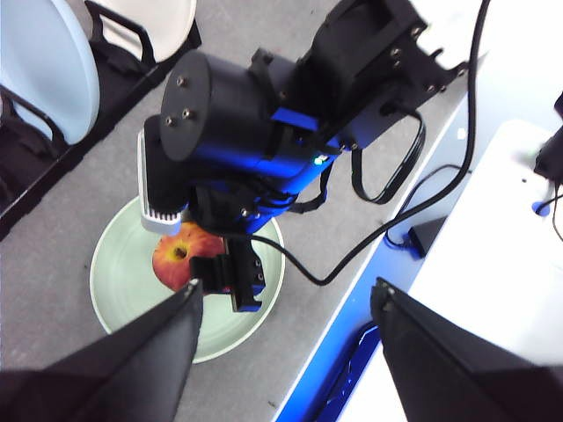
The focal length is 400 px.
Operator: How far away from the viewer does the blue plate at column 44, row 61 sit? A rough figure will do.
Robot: Approximately 18in.
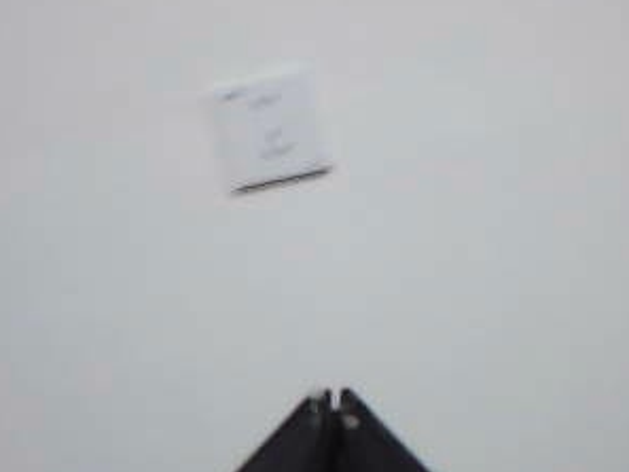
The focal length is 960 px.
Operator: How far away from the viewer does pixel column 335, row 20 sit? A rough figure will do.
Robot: Approximately 34in.
